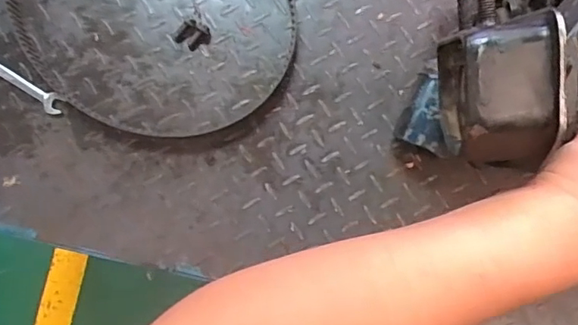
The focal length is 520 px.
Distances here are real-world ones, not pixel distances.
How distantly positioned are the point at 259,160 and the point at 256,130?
0.122 feet

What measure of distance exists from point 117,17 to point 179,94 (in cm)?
12.7

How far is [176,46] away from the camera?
2.105 ft

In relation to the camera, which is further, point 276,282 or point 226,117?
point 226,117

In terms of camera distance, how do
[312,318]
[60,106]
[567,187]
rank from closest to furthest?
[312,318] → [567,187] → [60,106]

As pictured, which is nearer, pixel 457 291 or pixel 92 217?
pixel 457 291

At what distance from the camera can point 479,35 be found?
26.5 cm

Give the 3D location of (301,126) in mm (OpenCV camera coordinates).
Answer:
(16, -45, 636)

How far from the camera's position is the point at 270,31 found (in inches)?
25.53

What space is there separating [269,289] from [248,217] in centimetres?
36.7

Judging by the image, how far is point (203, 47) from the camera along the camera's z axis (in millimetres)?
642

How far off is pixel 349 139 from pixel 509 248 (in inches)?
14.39

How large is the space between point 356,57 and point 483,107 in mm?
395

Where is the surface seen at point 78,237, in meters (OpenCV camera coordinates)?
(-0.249, 0.089, 0.624)

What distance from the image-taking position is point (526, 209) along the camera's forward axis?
0.936 feet

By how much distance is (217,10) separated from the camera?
652 mm

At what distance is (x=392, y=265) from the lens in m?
0.27

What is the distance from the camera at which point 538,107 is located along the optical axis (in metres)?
0.26

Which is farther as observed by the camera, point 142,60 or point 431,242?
point 142,60

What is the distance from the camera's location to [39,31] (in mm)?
633

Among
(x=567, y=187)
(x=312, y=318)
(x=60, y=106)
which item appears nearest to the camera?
(x=312, y=318)

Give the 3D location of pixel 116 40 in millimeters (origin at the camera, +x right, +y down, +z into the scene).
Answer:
(-214, -151, 645)

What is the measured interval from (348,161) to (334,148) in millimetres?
23
